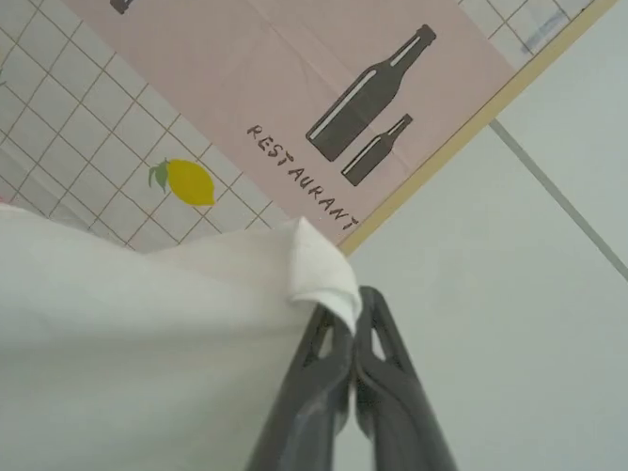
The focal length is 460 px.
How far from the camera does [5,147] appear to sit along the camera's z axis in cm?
58.4

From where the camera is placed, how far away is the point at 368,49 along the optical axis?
52.6 centimetres

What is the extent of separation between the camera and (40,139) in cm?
58.0

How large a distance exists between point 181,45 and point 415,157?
299 millimetres

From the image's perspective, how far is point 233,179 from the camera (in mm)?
577

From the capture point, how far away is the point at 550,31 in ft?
1.673

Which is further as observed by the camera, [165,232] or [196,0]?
[165,232]

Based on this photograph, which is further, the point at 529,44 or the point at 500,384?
the point at 500,384

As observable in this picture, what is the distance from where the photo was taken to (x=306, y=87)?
21.36 inches

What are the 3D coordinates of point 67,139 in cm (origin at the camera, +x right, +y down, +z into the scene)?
(-30.1, -11.7, 57.7)

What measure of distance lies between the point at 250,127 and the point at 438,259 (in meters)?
0.353

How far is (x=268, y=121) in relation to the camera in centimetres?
55.6

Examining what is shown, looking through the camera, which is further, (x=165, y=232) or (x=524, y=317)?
(x=524, y=317)

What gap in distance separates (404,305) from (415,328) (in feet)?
0.151

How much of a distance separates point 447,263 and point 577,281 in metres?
0.204

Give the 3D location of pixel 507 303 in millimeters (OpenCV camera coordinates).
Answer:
(310, 109, 723)

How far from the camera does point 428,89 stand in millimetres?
534
